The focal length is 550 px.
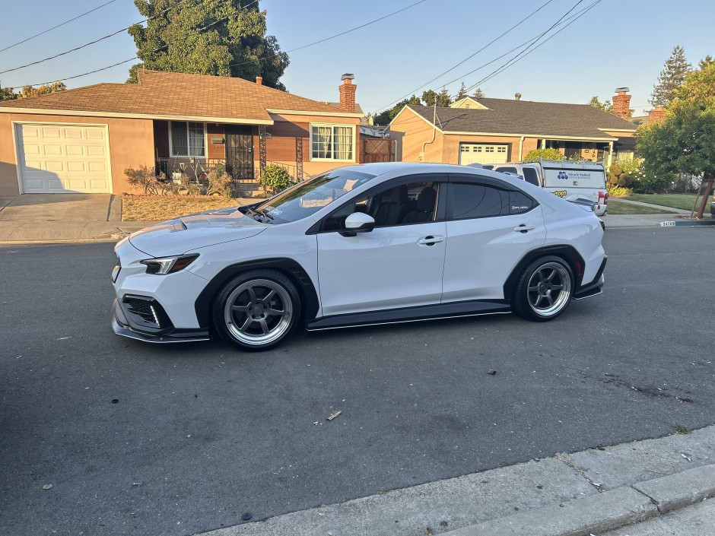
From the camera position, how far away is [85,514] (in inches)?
106

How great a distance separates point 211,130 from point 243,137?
1.27 metres

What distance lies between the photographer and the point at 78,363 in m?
4.52

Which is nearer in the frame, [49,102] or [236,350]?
[236,350]

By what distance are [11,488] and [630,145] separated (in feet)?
119

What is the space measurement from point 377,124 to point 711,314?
48882mm

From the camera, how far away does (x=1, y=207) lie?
1537 cm

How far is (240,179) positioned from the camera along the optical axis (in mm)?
21656

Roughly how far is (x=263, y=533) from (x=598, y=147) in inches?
1314

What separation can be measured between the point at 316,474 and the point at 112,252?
813cm

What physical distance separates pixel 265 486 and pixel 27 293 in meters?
5.22

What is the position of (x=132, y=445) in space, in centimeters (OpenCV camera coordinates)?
(-136, 108, 330)

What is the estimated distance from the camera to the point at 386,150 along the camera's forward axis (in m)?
28.1

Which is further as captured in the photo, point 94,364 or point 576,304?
point 576,304

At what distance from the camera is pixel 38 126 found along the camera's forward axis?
1791 cm

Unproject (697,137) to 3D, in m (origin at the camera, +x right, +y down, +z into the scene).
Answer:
(11.16, -4.29, 17.94)

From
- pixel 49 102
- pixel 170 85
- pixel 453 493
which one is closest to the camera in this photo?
pixel 453 493

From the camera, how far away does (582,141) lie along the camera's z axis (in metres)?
30.6

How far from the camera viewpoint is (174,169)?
19.9 m

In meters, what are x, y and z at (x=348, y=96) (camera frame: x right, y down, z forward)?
(-0.41, -8.00, 25.45)

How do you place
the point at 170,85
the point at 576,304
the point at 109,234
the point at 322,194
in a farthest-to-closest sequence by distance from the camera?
1. the point at 170,85
2. the point at 109,234
3. the point at 576,304
4. the point at 322,194

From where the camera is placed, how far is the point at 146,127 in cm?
1898

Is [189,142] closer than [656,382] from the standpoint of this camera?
No
